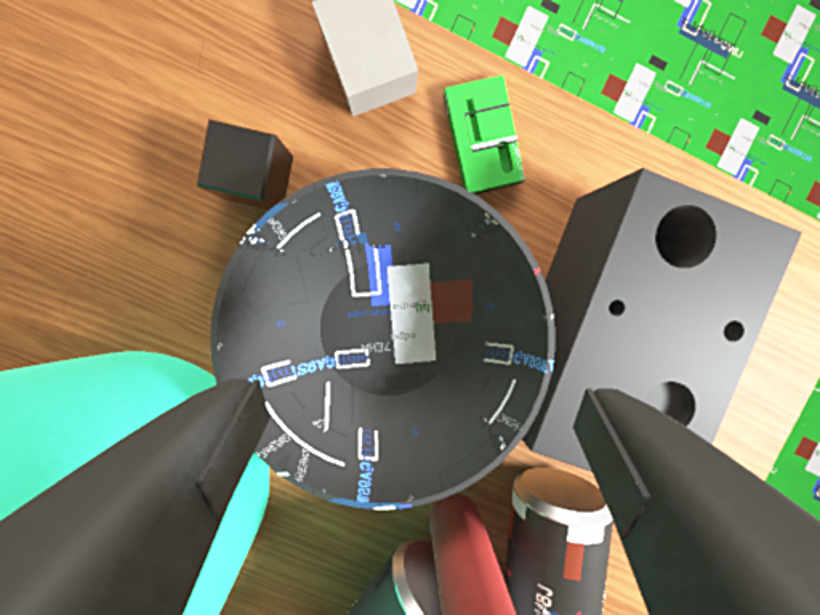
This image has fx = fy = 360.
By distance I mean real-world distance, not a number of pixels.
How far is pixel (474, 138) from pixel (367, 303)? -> 11.6 cm
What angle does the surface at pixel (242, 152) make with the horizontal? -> 0 degrees
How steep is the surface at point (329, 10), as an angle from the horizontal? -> 0 degrees
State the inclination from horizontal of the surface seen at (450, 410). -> 48 degrees
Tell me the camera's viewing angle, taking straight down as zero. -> 4 degrees
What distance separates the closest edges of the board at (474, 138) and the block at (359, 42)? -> 1.6 cm
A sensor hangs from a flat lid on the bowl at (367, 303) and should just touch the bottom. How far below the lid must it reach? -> 5.3 cm
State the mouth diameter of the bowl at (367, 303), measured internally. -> 15.2 cm
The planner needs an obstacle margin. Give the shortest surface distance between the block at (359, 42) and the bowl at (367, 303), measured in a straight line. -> 5.6 cm
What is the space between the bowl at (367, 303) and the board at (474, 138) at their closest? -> 3.2 cm
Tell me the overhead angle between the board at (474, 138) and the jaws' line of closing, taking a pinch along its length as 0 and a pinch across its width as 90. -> 76 degrees
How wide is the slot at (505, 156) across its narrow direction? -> 0.7 cm
